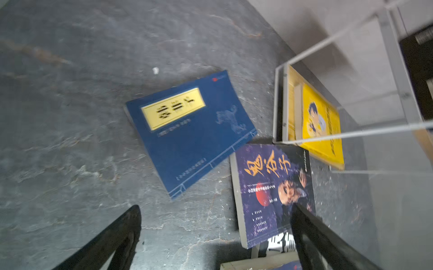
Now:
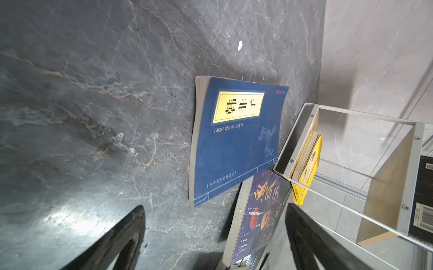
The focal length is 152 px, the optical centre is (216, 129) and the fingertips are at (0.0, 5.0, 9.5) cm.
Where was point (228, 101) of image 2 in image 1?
[157, 110]
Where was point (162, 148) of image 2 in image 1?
[121, 165]
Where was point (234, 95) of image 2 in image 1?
[161, 103]
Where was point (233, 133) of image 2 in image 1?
[182, 130]
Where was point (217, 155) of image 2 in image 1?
[174, 152]
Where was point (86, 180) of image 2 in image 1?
[71, 202]
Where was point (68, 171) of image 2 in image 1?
[57, 199]
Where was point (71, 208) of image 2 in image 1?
[68, 222]
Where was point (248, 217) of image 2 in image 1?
[251, 194]
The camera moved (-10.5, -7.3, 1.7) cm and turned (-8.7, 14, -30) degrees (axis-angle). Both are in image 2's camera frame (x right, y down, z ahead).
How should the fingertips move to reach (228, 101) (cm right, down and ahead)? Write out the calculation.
In image 1: (157, 110)
Lens distortion: small
Corrected for the turn = (157, 110) rotated by (8.7, -14, 30) degrees = (135, 40)
Disparity in x = 135 - 228 = -93 px
Pixels from centre = 135 - 216 = -81 px
Depth = (focal length * move right - pixels from centre * move ahead) / disparity = (152 * (-10.5) - (-81) * 1.7) / (-93) = (-1596 - (-137.7)) / (-93) = -1458.3 / (-93) = 15.7 cm
Right of the camera ≈ 1.3 cm
Down from the camera ≈ -2.7 cm
From the fingertips = (right, down, depth) - fingertips = (1.3, -2.7, 15.7) - (0.0, 5.0, 9.5) = (1.3, -7.7, 6.2) cm
If I closed now, would that point be between the fingertips? no
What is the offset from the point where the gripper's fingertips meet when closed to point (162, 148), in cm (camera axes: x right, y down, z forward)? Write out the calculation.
In image 1: (121, 165)
Lens distortion: small
Corrected for the turn = (121, 165) rotated by (8.7, -14, 30) degrees = (59, 73)
Disparity in x = 59 - 162 = -103 px
Pixels from centre = 59 - 216 = -157 px
Depth = (focal length * move right - pixels from centre * move ahead) / disparity = (152 * (-10.5) - (-157) * 1.7) / (-103) = (-1596 - (-266.9)) / (-103) = -1329.1 / (-103) = 12.9 cm
Right of the camera = (x - centre x) * depth / focal length = (162 - 216) * 12.9 / 152 = -4.6 cm
Down from the camera = (y - centre y) * depth / focal length = (148 - 129) * 12.9 / 152 = 1.6 cm
From the fingertips = (right, down, depth) - fingertips = (-4.6, 1.6, 12.9) - (0.0, 5.0, 9.5) = (-4.6, -3.4, 3.4) cm
If I closed now, would that point be between the fingertips? no
